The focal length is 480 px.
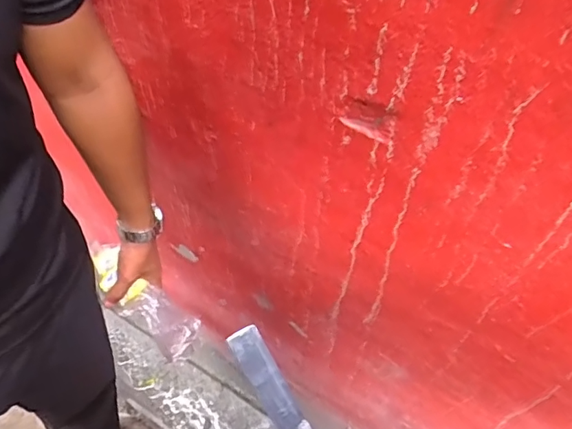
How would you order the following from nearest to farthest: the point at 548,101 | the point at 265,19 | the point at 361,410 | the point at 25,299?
the point at 548,101, the point at 265,19, the point at 25,299, the point at 361,410

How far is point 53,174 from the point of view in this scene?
0.550 meters

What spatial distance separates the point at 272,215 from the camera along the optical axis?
0.591 metres

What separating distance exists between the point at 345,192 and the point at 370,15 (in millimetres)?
193

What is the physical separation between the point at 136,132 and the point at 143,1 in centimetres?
16.7

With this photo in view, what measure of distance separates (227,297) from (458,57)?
678 millimetres

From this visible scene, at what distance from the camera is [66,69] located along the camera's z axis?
1.579 feet

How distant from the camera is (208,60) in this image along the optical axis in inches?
17.94

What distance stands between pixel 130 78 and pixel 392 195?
324 millimetres

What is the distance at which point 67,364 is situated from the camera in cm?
74.4

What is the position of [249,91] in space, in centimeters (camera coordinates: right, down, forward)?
(-3.4, -11.5, 45.2)

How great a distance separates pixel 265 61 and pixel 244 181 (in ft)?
0.621

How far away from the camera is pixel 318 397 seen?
103.9 cm

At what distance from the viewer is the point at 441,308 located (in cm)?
53.4

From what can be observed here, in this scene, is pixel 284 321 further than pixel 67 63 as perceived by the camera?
Yes

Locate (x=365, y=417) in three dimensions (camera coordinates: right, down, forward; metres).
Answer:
(0.160, 0.408, 0.971)

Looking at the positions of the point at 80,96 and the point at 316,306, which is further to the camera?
the point at 316,306

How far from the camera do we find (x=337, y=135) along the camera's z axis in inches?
17.00

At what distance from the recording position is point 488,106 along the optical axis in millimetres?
324

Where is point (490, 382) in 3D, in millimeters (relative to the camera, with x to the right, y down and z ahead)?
(248, 204, 585)

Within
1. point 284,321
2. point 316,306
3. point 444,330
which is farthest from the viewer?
point 284,321

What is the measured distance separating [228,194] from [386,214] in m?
0.227

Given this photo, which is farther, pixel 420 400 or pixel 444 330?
pixel 420 400
